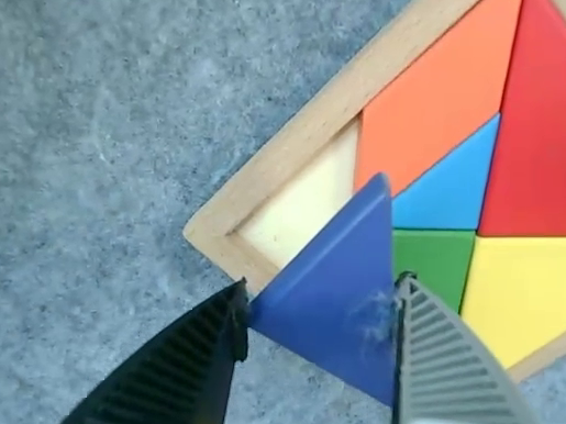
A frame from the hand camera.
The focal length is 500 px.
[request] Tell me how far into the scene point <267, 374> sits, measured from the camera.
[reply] 176 millimeters
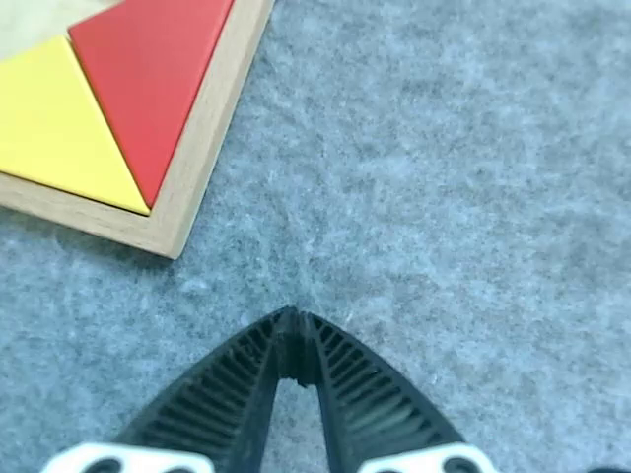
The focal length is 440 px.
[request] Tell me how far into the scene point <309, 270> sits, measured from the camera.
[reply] 137 millimeters
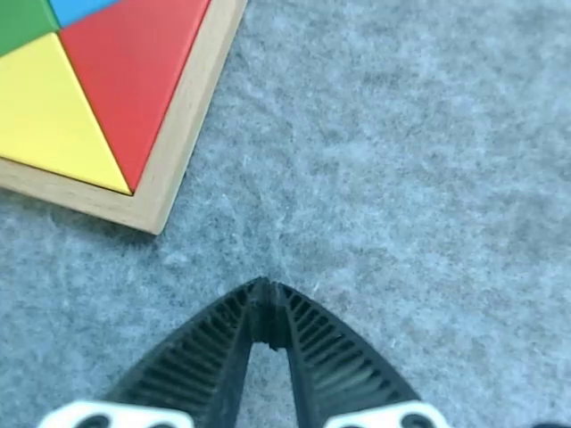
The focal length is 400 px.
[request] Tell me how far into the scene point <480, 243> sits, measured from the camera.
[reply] 137 millimeters
